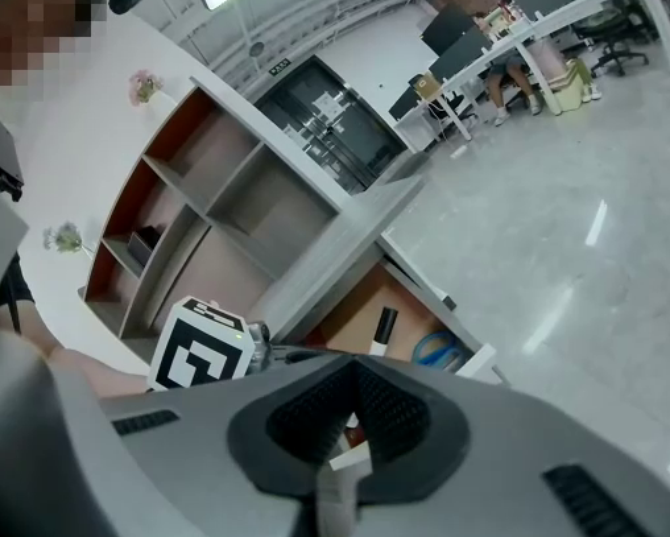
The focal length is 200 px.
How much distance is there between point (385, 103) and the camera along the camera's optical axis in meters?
2.463

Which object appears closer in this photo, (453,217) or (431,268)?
(431,268)

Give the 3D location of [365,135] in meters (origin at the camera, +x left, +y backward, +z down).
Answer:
(-0.452, -2.698, -2.065)

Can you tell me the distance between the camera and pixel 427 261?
1057mm

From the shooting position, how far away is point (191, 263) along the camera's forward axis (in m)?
0.551

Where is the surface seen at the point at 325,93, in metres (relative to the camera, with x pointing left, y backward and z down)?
(0.204, -2.437, -2.670)

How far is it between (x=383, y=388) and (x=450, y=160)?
93.62 inches

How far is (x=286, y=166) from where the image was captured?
513mm

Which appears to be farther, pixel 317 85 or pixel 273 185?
pixel 317 85

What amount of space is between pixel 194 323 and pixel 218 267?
51.2cm

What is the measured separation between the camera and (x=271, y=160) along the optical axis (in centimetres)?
48.7

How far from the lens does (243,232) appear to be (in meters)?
0.514

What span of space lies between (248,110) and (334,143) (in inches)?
110.24

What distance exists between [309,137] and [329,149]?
35.6 centimetres

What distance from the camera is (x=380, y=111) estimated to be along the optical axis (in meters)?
2.513

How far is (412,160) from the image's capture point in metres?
2.613

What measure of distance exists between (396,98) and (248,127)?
3.313m

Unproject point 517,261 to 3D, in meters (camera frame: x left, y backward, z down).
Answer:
(-0.739, -0.625, -0.019)

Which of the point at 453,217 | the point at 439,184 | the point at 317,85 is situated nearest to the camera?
the point at 453,217

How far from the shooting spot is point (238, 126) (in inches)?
18.22

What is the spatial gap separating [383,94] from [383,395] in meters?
3.674

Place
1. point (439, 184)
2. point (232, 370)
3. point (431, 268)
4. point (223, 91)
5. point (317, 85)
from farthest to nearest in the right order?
point (317, 85), point (439, 184), point (431, 268), point (223, 91), point (232, 370)

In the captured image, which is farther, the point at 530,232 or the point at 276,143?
the point at 530,232
